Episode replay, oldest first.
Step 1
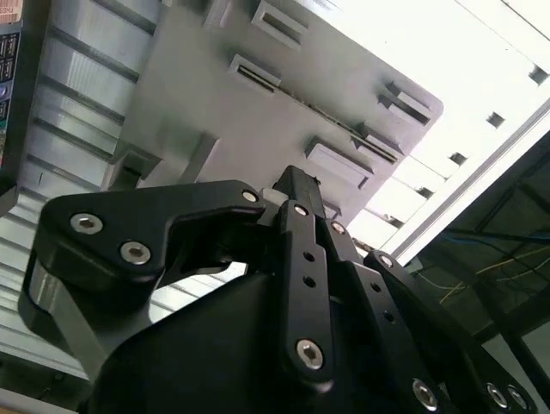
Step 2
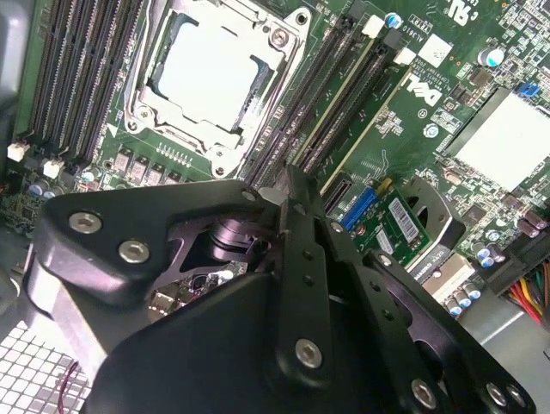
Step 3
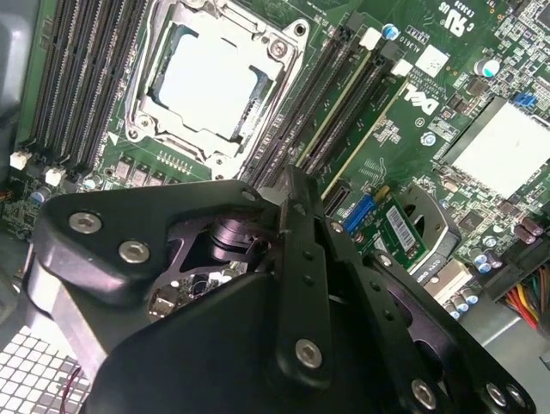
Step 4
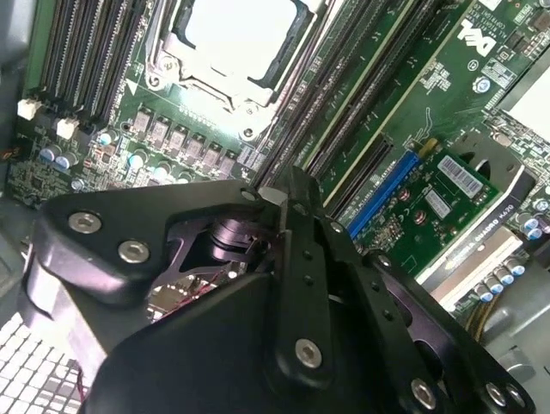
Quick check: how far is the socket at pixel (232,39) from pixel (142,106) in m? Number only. 0.062
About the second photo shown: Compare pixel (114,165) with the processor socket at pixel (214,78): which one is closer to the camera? processor socket at pixel (214,78)
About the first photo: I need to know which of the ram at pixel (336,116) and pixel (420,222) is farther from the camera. pixel (420,222)
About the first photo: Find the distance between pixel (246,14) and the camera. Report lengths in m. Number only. 0.233
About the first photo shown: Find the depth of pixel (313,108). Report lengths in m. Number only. 0.265
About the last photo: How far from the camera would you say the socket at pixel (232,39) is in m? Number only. 0.162
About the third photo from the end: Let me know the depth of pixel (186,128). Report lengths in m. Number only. 0.191
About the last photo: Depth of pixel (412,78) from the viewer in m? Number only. 0.149
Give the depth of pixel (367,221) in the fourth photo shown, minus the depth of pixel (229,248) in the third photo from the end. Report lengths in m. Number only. 0.091
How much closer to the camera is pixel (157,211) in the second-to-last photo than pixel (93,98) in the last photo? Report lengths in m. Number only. 0.096
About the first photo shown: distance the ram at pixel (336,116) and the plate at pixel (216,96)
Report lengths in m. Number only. 0.096
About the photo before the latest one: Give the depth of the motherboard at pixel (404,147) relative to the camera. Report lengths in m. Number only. 0.197
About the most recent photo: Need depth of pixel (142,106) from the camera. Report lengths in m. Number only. 0.185
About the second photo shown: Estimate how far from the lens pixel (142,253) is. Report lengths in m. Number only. 0.073
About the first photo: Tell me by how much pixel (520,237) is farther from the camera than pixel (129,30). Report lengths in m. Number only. 0.936
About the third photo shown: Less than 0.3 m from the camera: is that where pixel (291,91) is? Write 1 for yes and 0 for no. 1
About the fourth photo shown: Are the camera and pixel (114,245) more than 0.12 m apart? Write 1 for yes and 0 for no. 0
